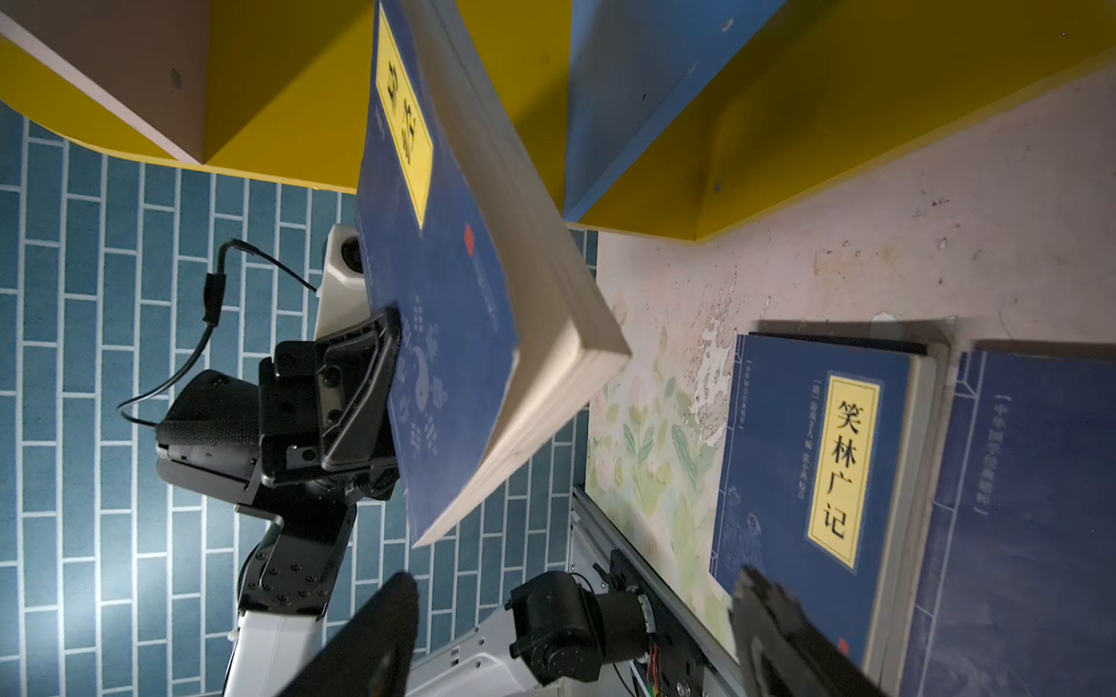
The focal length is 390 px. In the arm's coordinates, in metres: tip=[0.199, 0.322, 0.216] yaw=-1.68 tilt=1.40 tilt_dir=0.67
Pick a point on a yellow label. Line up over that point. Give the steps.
Yellow label: pixel (854, 395)
Spot straight below the gripper: (1100, 554)
Error right in the picture ≈ -0.058 m
Error up in the picture ≈ 0.067 m
Picture right, in the arm's axes = (cos(yaw), sin(yaw)) = (cos(-1.68), sin(-1.68)) = (-0.109, -0.994)
Picture up, in the arm's axes = (-sin(yaw), cos(yaw)) = (0.994, -0.109)
Move = error right × picture right + error up × picture up = -0.058 × (-0.109, -0.994) + 0.067 × (0.994, -0.109) = (0.073, 0.050) m
Target = tip + move = (0.199, 0.322) + (0.073, 0.050) = (0.272, 0.372) m
Distance to move = √(0.073² + 0.050²) = 0.088 m
Lined up to begin with (within 0.02 m)? 0.088 ≥ 0.02, so no
